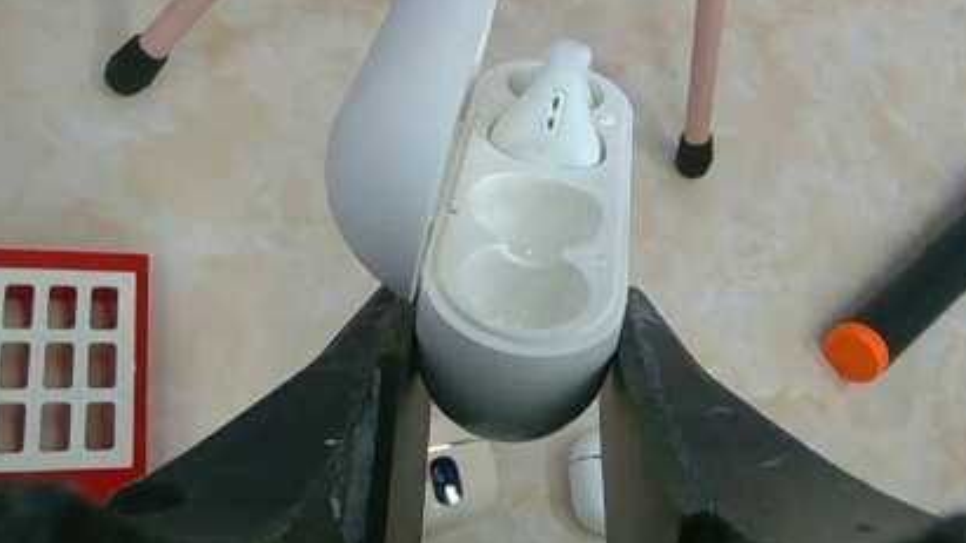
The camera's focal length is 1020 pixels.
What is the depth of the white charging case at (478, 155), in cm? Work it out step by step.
Real size ≈ 5.4 cm
Opposite edges: (394, 3), (602, 380)
Size in pixels = √((602 - 394)² + (380 - 3)²) = 431 px
Depth = focal length · real size / size in pixels = 1020 · 5.4 / 431 = 12.8 cm
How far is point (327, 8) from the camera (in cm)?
52.6
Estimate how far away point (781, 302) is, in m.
0.55
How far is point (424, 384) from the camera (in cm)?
12.1
